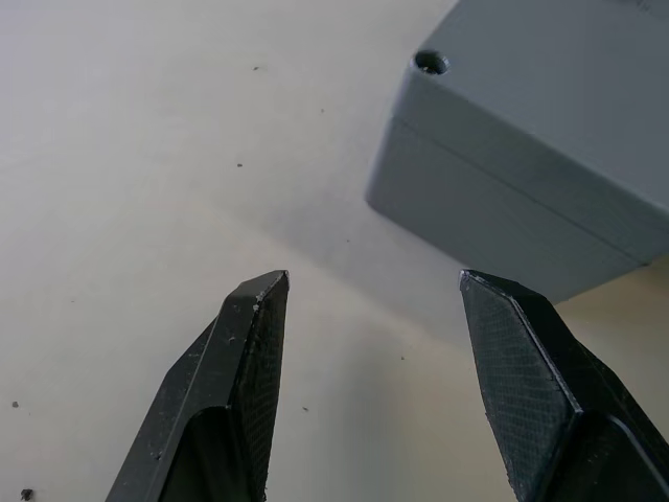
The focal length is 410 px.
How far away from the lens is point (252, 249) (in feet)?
0.421

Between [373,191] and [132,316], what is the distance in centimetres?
8.1

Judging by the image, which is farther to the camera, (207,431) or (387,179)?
(387,179)

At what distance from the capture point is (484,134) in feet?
0.295

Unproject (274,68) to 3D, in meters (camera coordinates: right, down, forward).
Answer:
(-0.024, -0.071, 0.159)

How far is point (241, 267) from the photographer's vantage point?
0.126 meters

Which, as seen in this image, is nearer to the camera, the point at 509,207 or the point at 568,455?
the point at 568,455

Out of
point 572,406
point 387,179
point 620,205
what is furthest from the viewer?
point 387,179

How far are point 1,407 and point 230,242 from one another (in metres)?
0.073

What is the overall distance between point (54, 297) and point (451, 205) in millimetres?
116

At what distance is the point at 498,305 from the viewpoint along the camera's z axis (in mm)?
78

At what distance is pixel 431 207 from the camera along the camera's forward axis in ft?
0.399

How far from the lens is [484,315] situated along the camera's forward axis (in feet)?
0.279

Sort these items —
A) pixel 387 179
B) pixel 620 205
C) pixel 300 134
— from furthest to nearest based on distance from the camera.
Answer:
1. pixel 300 134
2. pixel 387 179
3. pixel 620 205

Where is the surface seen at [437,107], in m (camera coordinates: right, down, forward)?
(0.023, -0.032, 0.091)

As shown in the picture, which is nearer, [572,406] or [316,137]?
[572,406]

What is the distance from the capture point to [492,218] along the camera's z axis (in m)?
0.111

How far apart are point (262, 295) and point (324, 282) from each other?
0.171 feet

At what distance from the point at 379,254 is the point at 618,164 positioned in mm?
69

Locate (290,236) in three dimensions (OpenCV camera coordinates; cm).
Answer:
(-1.4, -0.4, 13.2)

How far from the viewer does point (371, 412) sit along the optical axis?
0.105 m

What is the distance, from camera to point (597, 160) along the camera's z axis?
0.083m

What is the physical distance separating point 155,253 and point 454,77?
3.77 inches
